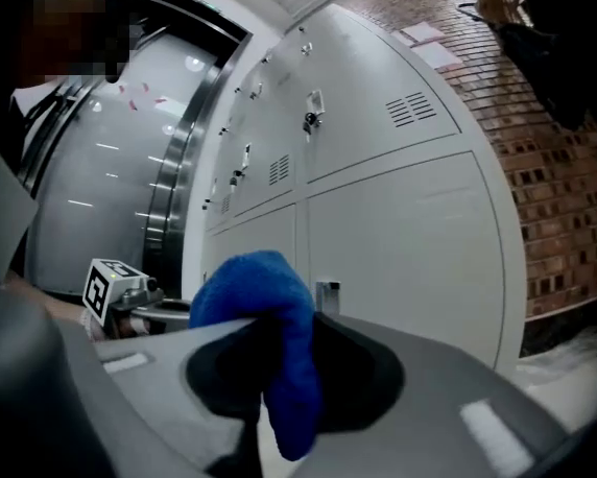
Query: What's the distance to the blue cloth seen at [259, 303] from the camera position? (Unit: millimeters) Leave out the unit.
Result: 86
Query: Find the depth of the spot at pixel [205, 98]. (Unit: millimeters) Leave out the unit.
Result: 737
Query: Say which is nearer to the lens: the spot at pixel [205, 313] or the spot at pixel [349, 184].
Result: spot at pixel [205, 313]
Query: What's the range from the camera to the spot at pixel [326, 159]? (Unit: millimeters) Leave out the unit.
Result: 265
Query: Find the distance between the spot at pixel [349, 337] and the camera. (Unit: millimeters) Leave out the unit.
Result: 69
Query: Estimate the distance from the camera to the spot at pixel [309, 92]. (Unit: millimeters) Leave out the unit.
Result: 324
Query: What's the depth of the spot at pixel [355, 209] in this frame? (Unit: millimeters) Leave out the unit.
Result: 220
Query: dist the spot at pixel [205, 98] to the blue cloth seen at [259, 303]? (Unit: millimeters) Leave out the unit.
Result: 1315
